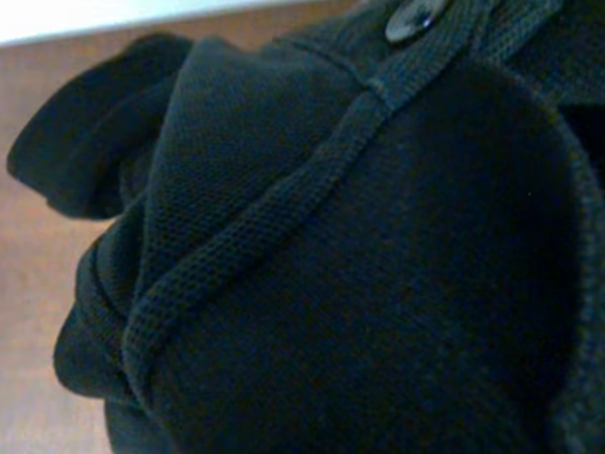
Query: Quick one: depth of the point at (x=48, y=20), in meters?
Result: 0.334 meters or so.
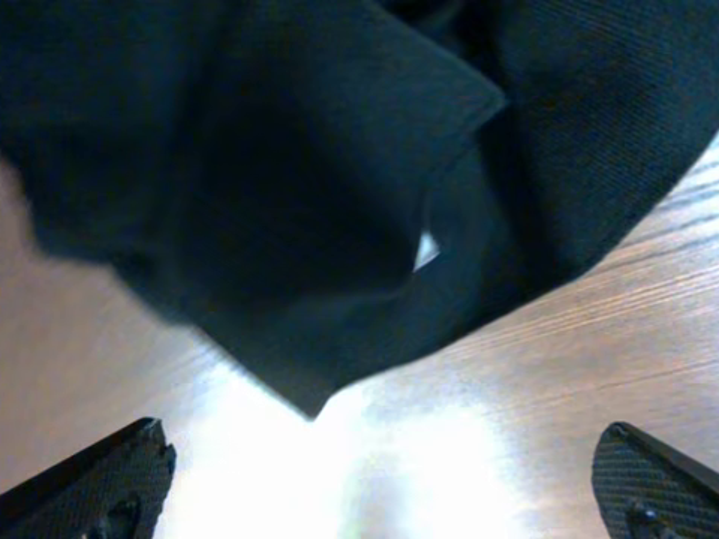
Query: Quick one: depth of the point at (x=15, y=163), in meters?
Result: 0.191 meters or so.
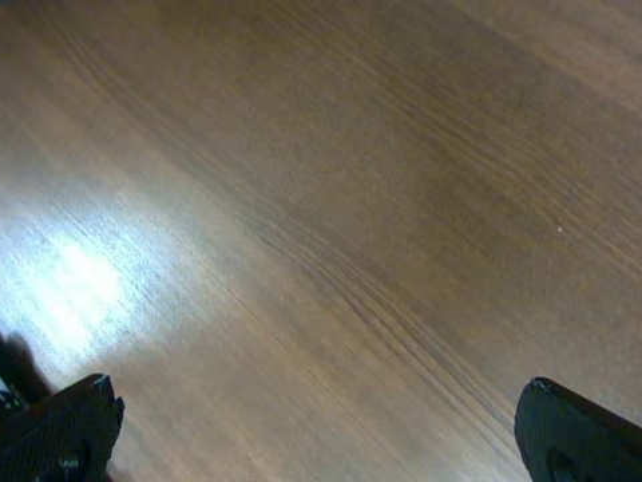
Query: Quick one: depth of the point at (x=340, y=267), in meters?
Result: 0.401 meters or so.
